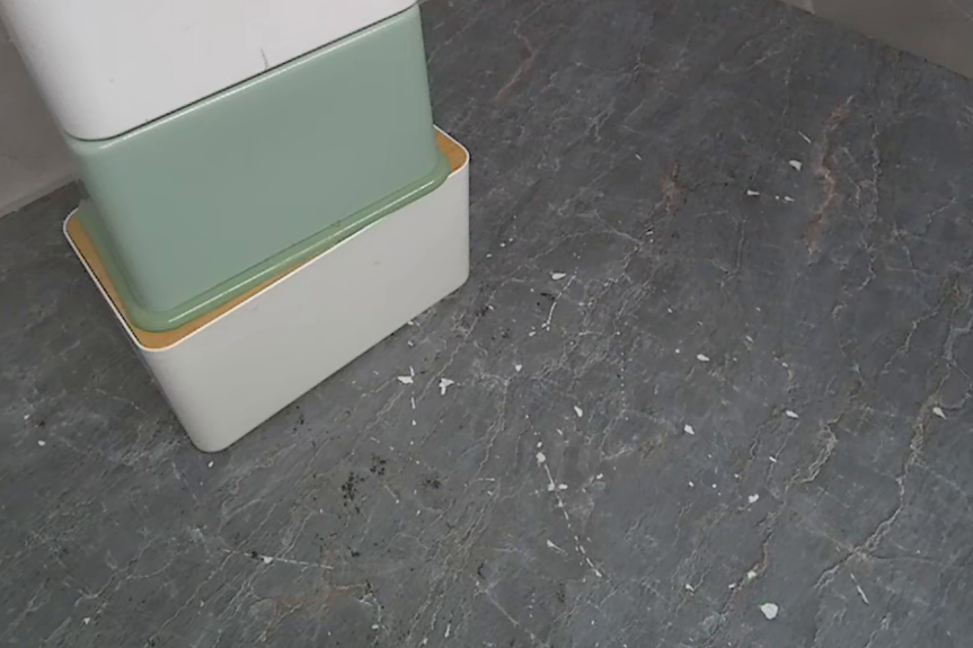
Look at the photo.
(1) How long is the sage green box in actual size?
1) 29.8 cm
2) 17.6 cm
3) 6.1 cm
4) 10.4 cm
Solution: 2
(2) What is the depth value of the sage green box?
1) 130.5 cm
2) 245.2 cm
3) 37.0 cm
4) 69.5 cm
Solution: 3
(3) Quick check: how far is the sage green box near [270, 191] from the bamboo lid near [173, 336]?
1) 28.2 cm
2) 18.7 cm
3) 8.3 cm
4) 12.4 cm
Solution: 3
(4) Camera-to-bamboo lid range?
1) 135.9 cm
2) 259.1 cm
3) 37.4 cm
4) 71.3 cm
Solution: 3
